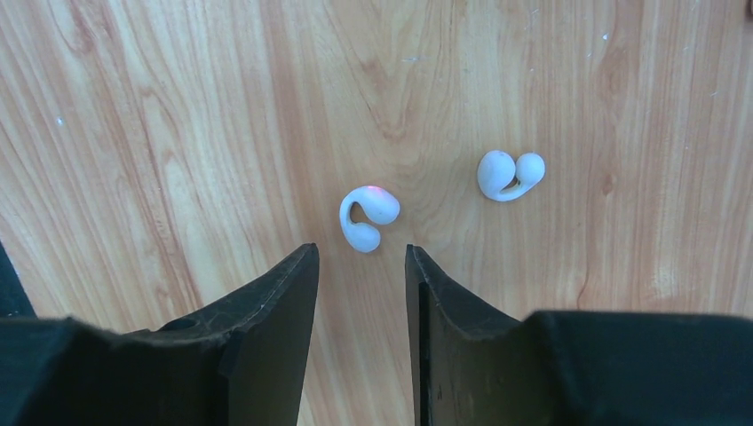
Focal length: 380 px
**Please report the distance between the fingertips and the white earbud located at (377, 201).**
The Euclidean distance from the gripper fingertips to the white earbud located at (377, 201) is 26 millimeters.

